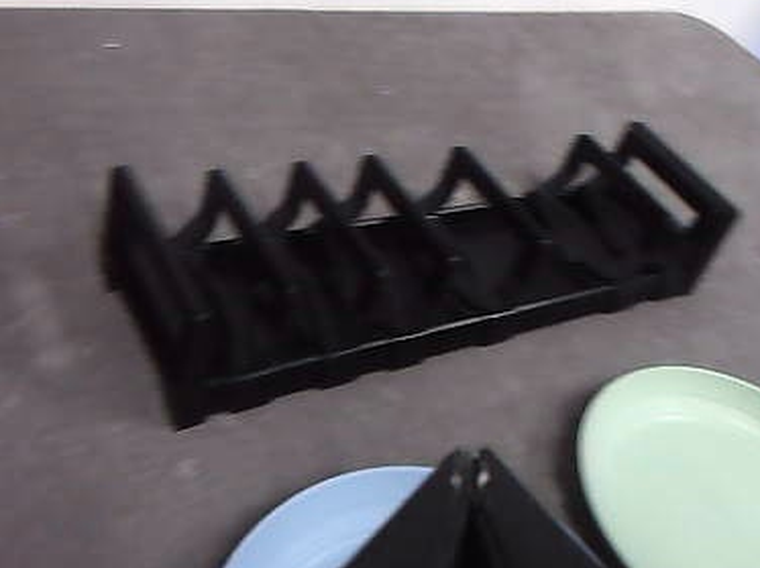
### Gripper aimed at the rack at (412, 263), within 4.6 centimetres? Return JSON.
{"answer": false}

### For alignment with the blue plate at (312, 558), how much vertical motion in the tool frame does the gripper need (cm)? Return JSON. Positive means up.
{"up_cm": -19.2}

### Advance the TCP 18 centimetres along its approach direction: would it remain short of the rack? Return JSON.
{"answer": true}

